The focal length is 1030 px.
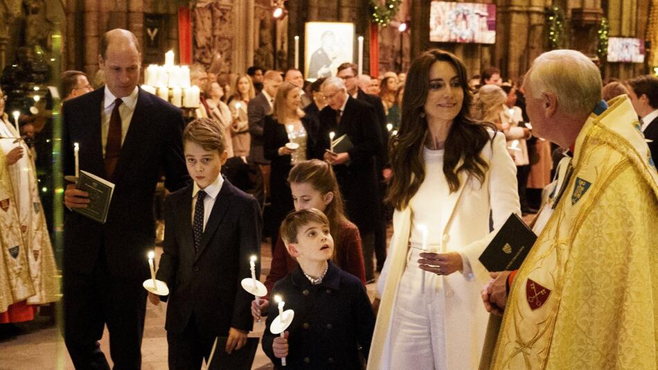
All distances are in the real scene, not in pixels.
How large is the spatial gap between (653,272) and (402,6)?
814 inches

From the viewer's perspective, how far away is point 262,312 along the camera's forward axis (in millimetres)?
4273

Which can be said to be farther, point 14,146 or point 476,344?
point 14,146

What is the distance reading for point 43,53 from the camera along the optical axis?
4.00m

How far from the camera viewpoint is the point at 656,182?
2752 millimetres

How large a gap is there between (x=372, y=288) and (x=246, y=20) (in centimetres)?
924

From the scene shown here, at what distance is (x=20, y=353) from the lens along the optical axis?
21.6 feet

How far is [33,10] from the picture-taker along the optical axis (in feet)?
12.8

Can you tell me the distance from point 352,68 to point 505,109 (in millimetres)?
3497

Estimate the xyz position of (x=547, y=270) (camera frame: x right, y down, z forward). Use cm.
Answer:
(62, 24, 291)

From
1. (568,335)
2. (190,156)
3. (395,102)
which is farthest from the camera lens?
(395,102)

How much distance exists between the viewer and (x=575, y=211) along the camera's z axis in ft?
9.32

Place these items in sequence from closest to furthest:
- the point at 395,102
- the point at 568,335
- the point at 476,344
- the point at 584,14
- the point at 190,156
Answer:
the point at 568,335
the point at 476,344
the point at 190,156
the point at 395,102
the point at 584,14

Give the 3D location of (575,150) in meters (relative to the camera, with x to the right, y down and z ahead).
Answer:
(0.70, -0.10, 2.93)

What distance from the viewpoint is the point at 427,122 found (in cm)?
402

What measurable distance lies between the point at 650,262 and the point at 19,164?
4044 mm

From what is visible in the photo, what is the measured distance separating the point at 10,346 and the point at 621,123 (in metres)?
5.04

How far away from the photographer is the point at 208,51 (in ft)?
48.4

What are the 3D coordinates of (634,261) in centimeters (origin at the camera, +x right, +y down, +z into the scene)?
(80, 20, 271)

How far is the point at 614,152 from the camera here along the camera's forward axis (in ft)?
9.18

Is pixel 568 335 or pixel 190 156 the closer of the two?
pixel 568 335

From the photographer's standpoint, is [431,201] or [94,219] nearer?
[431,201]

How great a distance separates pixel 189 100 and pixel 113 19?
12.2ft
